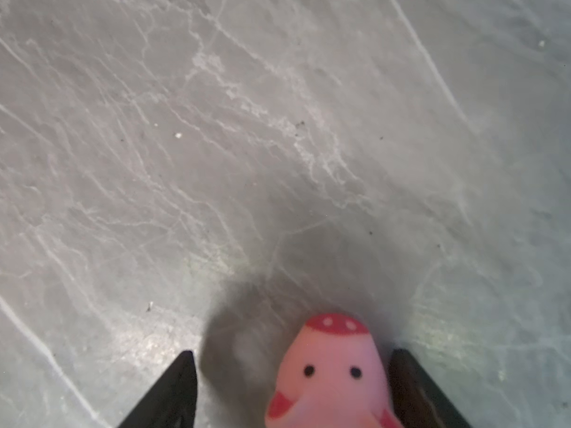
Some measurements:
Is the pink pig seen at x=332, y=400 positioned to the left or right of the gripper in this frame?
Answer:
Right.
